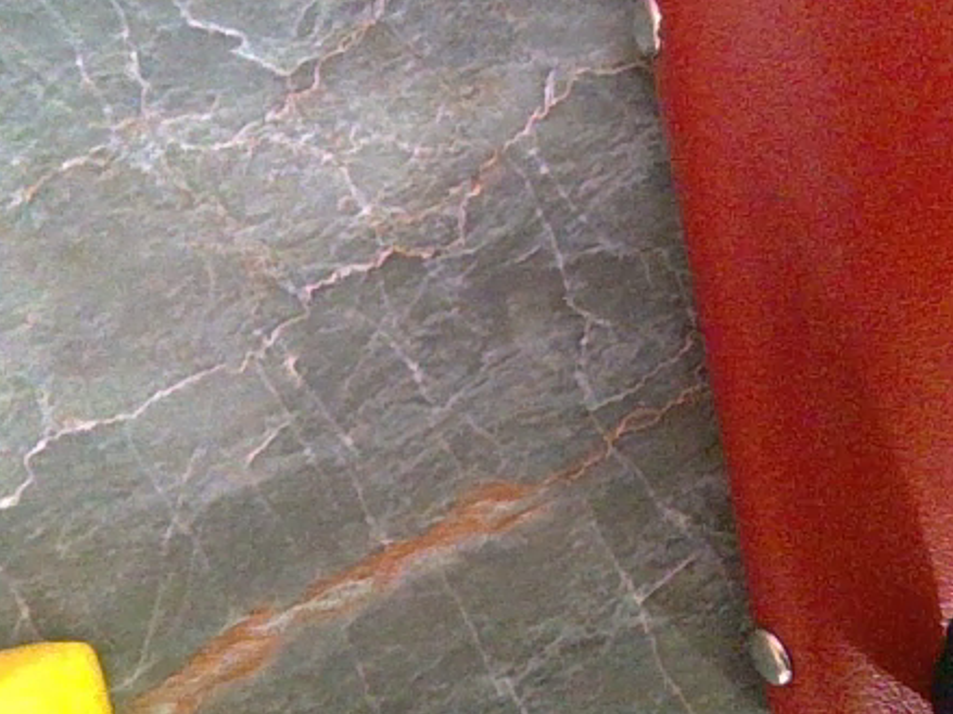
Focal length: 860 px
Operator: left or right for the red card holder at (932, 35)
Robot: right
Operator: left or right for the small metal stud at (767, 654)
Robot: right
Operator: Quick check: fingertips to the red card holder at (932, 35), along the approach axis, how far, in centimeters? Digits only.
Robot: 2.5
